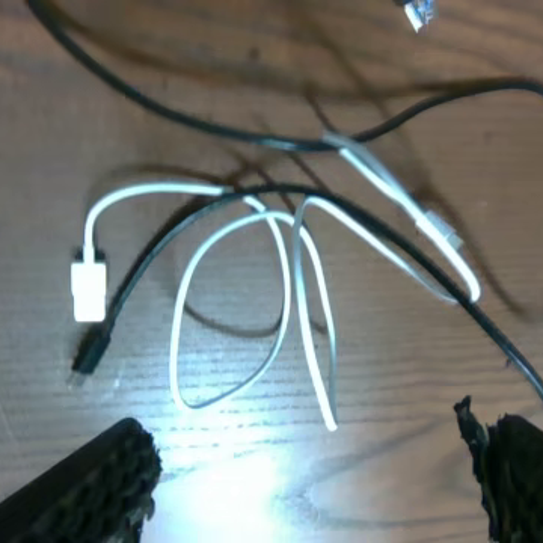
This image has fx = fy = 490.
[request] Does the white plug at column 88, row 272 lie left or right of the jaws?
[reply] Left
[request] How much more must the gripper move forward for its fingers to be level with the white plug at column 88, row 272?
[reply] 0.116 m
